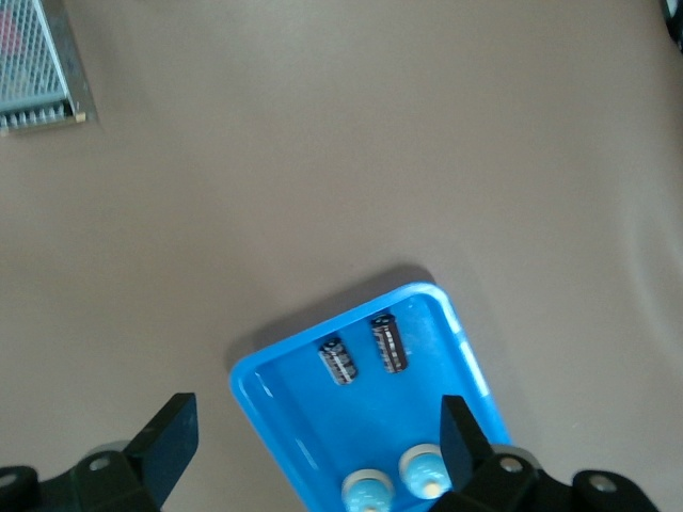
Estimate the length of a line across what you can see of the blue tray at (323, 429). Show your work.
Actual span ≈ 26.2 cm
Edge pixels: (276, 460), (478, 369)
Span in pixels = √((478 − 276)² + (460 − 369)²) = 222 px
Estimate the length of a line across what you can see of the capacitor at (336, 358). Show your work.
Actual span ≈ 5.1 cm
Edge pixels: (327, 342), (349, 382)
Span in pixels = √((349 − 327)² + (382 − 342)²) = 46 px
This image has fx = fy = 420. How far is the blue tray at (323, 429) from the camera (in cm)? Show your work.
Distance = focal length × actual span / span in pixels = 420 × 26.2 / 222 = 49.6 cm
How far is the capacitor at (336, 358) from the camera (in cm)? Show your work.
Distance = focal length × actual span / span in pixels = 420 × 5.1 / 46 = 46.6 cm
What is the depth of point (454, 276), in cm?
47.0
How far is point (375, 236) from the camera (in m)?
0.455
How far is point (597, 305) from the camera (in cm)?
48.6
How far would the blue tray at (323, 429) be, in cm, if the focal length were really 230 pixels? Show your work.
Distance = focal length × actual span / span in pixels = 230 × 26.2 / 222 = 27.1 cm
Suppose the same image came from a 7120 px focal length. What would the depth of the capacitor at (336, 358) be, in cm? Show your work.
Distance = focal length × actual span / span in pixels = 7120 × 5.1 / 46 = 789.4 cm
